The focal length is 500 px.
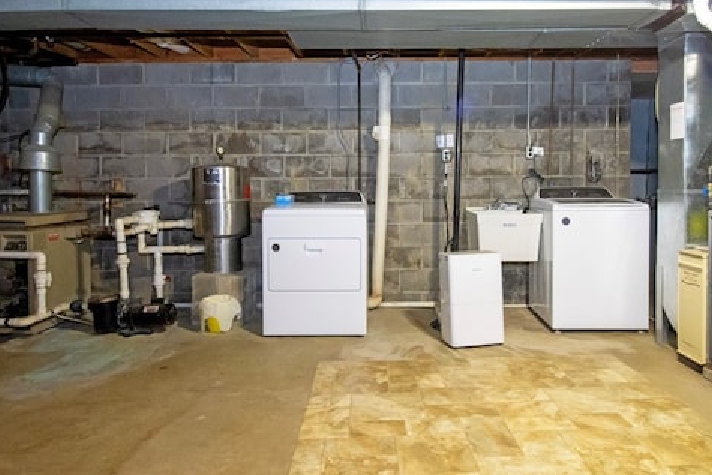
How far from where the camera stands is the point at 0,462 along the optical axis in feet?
6.62

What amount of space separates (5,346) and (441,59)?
12.2 feet

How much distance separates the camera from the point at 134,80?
425 cm

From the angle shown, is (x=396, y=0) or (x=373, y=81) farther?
(x=373, y=81)

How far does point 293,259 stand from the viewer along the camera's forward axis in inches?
136

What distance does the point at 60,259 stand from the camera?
3.91 metres

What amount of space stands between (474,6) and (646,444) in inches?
85.7

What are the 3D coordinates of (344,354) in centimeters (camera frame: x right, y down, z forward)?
(-7, 71, 313)

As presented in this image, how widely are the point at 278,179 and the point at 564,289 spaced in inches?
94.9

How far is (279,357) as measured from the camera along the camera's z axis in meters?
3.12

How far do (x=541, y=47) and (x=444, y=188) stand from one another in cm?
135

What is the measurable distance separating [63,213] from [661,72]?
439 centimetres

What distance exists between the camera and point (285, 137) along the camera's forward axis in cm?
422

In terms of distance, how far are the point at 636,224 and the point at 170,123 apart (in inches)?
145

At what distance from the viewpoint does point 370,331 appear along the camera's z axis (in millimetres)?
3567

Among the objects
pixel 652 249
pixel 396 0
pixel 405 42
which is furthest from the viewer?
pixel 652 249

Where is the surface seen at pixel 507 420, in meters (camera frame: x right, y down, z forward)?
(0.65, 0.78, 2.18)

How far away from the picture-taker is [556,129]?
4.06 meters

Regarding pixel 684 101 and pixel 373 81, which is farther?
pixel 373 81

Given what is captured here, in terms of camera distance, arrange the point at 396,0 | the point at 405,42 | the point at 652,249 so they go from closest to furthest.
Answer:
the point at 396,0
the point at 405,42
the point at 652,249

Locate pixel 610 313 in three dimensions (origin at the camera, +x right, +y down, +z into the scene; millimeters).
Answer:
(1736, 518, 3352)

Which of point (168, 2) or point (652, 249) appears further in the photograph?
point (652, 249)

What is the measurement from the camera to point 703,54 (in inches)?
110
